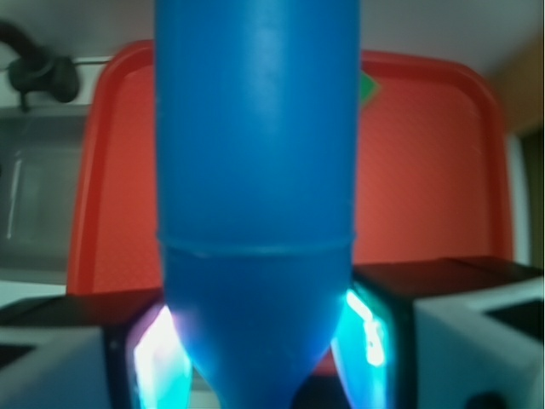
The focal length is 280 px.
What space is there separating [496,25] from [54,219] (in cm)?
46.0

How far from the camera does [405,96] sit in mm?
279

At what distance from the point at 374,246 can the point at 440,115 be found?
15.5 cm

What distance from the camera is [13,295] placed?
257 mm

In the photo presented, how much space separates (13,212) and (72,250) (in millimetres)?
100

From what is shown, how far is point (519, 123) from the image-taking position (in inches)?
10.45

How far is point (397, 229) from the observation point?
0.264 meters

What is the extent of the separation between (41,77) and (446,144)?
0.389m

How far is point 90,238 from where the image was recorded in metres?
0.248

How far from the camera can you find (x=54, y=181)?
0.893 feet

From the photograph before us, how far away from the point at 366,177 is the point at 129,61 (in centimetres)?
25.5

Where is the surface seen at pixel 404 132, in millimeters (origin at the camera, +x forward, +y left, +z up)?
(275, -146, 76)

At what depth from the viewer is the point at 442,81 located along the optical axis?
280 millimetres

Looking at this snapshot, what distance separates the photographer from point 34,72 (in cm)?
22.5

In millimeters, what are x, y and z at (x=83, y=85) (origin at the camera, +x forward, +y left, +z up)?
(268, 176, 123)

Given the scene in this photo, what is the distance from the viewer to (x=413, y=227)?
10.42 inches

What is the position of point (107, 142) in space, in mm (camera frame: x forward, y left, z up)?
(263, 145, 63)

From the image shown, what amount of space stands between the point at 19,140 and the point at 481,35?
47.4cm
